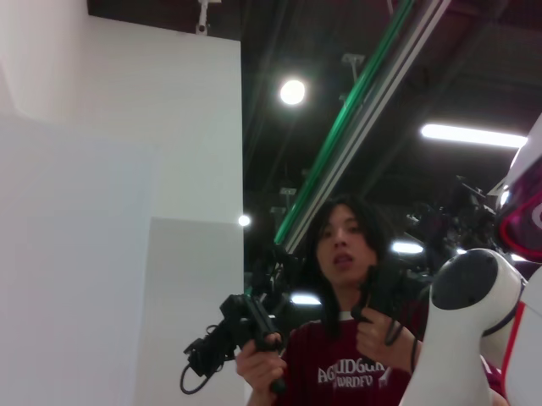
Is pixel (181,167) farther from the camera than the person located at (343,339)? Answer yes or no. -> yes
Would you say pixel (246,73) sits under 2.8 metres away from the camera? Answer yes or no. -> no
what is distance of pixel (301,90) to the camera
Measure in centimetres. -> 361 centimetres
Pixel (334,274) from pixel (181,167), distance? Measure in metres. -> 1.11 metres
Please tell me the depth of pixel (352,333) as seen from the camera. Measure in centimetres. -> 118 centimetres
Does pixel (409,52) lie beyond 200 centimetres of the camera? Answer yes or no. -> yes
